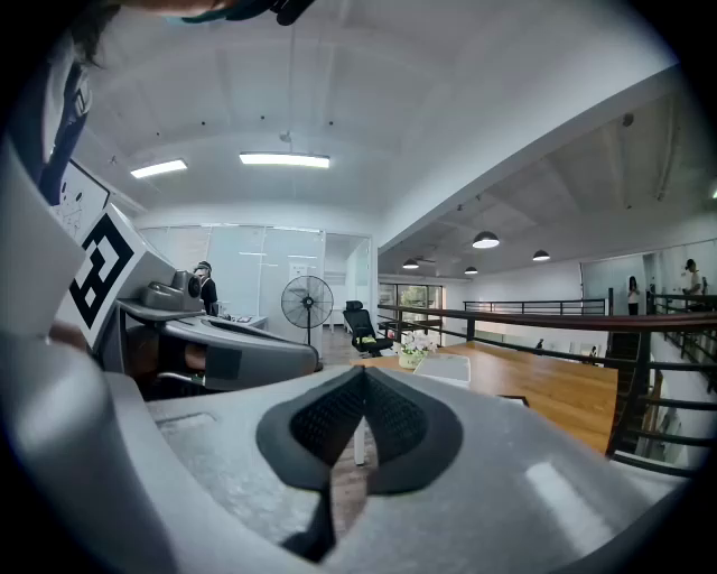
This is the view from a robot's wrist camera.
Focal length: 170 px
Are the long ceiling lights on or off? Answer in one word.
On
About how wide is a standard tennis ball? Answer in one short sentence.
A standard tennis ball is about 6.7 centimetres across.
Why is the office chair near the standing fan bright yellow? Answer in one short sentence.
The office chair near the fan is black, not yellow.
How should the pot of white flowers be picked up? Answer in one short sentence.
Grip it gently by the pot and keep it upright, without squeezing the flowers.
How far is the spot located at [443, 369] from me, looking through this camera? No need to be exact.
57 cm
